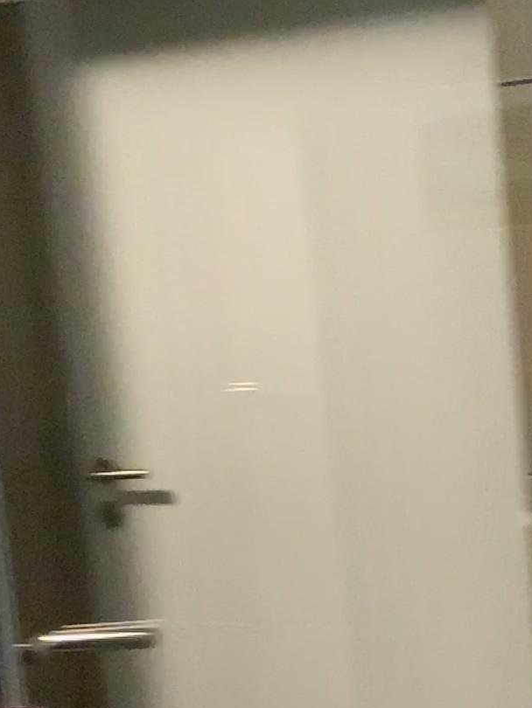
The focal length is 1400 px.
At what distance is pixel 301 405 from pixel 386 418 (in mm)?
159

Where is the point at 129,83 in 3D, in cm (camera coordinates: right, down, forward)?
(-24, -48, 254)

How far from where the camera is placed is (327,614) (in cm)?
251

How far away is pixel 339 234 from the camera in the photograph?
241 cm

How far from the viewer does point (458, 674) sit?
2.42 meters

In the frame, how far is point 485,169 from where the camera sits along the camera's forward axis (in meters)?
2.31

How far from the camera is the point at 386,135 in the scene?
7.74 feet

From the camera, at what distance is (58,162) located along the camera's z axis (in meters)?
2.62

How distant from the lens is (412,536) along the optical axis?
2425 mm

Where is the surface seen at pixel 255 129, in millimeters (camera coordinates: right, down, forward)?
(-18, -390, 2456)

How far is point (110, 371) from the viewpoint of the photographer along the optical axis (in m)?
2.62

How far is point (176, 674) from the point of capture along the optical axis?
2.65 m

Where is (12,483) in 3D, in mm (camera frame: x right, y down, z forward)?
(-475, 244, 2651)
